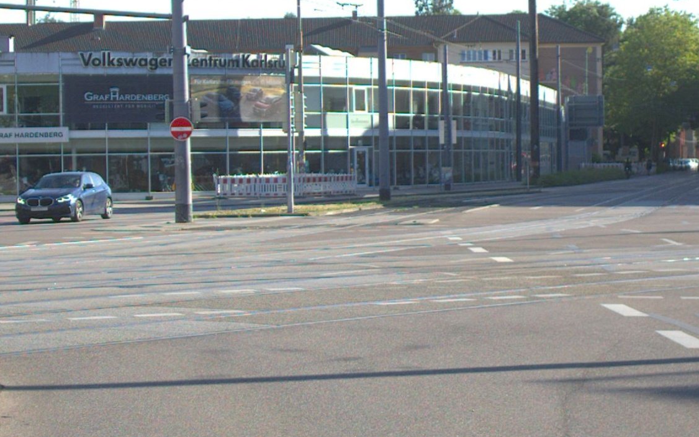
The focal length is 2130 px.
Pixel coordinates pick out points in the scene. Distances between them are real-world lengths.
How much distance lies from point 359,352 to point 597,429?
15.6ft

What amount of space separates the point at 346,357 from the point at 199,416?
3980mm

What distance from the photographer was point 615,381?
15859mm

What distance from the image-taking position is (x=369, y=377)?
15916 millimetres

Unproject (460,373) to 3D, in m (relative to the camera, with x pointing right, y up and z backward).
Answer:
(0.85, -1.17, -16.27)

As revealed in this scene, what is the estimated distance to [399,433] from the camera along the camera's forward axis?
41.7ft

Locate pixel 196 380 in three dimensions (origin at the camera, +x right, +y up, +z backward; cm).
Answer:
(-112, -117, -1555)

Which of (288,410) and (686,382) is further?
(686,382)

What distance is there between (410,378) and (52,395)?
2.85 metres

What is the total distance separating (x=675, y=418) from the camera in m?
13.7

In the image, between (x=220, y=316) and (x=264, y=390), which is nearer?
(x=264, y=390)

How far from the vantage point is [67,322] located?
20795 mm

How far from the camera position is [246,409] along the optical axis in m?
13.8

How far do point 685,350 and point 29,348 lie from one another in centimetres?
558

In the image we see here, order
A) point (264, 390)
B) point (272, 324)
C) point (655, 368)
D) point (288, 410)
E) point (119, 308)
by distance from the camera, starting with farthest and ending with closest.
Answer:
point (119, 308), point (272, 324), point (655, 368), point (264, 390), point (288, 410)

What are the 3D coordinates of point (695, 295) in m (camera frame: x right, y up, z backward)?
(3.87, -0.86, -23.93)

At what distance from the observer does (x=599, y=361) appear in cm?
1724

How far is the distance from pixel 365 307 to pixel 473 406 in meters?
8.28

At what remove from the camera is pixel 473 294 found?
2457 centimetres

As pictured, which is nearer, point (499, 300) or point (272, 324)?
point (272, 324)

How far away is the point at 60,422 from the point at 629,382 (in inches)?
189

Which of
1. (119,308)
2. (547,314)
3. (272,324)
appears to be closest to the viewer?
(272,324)

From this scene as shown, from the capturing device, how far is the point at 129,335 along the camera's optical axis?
19.1 metres
